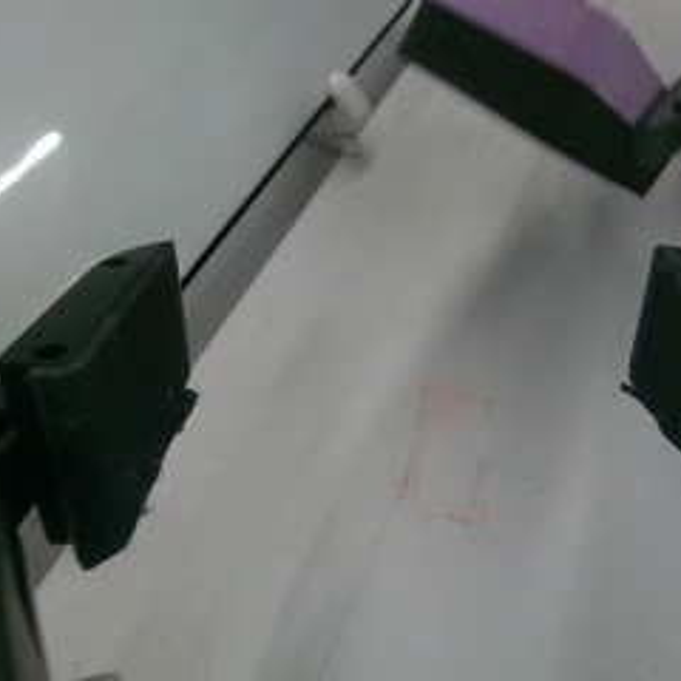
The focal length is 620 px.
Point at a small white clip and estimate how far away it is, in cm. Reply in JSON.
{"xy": [339, 129], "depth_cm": 25.8}
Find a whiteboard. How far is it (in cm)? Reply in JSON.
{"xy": [12, 137], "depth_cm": 15.6}
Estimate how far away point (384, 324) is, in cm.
22.6
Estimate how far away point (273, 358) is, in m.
0.21
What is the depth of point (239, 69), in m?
0.21
